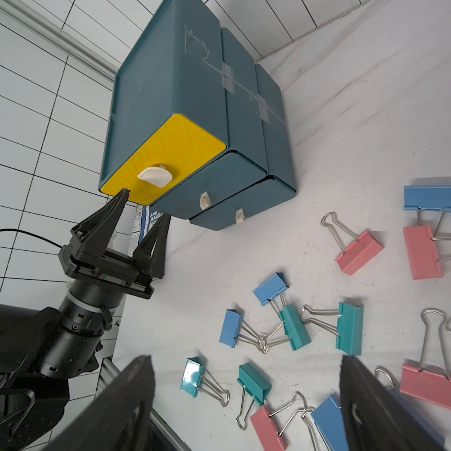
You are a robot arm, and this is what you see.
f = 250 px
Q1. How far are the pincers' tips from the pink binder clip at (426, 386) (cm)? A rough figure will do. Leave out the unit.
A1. 24

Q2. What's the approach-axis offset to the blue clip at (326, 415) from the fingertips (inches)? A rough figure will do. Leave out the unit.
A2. 4

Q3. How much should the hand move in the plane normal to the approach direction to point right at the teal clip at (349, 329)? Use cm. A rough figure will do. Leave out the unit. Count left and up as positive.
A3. -12, -14

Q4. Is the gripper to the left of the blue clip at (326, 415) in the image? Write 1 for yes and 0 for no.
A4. 1

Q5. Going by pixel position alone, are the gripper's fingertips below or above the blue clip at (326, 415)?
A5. above

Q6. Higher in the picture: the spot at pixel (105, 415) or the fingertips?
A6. the fingertips

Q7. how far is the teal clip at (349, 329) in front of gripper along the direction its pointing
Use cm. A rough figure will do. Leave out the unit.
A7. 15

